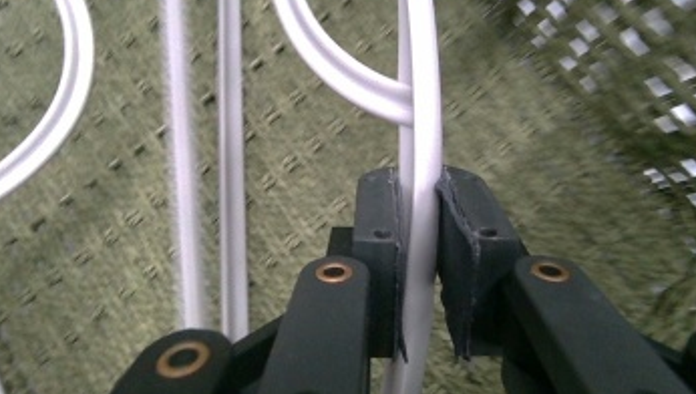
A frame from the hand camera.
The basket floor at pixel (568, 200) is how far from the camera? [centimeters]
17.8 cm.
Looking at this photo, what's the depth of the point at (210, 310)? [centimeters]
17.9 cm.
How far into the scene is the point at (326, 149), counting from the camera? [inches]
7.3 in.
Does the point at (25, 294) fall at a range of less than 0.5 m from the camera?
Yes.
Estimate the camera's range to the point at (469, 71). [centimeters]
18.7 cm.
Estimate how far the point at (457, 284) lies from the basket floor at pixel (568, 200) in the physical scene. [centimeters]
12.1 cm.
